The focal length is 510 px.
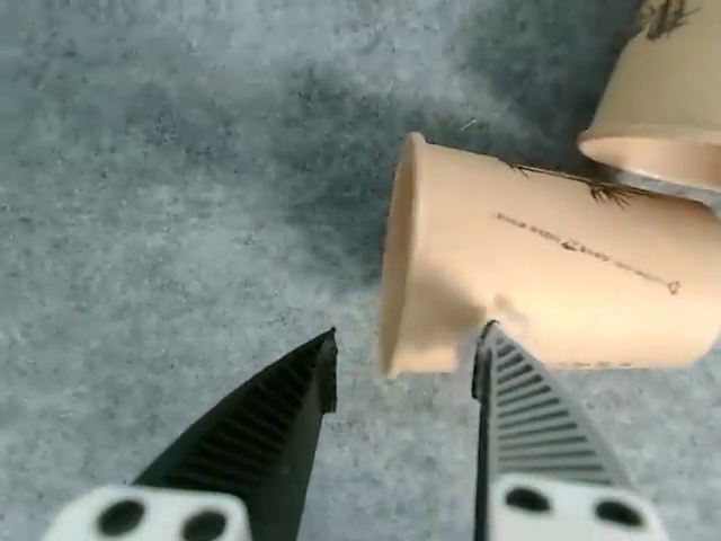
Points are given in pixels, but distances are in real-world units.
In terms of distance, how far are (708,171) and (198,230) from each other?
0.170 metres

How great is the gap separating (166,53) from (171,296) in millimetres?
85

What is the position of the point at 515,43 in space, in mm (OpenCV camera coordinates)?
(48, -71, 159)

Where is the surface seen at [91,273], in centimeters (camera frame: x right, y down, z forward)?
(-10.1, 0.1, 19.2)

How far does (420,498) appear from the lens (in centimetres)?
20.9

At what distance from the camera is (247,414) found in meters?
0.099

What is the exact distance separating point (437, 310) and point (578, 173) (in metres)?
0.079

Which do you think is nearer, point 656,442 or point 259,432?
point 259,432

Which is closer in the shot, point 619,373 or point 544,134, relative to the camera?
point 544,134

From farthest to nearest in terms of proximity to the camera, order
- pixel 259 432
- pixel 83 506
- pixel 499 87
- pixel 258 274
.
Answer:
pixel 258 274 > pixel 499 87 > pixel 259 432 > pixel 83 506

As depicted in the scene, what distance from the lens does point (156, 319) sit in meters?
0.195

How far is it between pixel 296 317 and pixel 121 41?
11.1 centimetres

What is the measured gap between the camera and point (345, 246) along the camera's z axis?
18.1 cm

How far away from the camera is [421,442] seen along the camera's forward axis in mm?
201

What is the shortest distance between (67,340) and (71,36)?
4.40 inches

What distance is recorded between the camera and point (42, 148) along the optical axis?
181mm

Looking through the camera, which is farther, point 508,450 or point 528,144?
point 528,144

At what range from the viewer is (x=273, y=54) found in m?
0.166

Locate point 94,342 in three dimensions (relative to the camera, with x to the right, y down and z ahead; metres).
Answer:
(-0.104, 0.028, 0.200)

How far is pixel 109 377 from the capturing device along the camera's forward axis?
0.667 feet

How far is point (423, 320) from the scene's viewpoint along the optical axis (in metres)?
0.129

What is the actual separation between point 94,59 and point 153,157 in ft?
0.120

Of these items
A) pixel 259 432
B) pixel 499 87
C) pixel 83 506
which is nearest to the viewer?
pixel 83 506
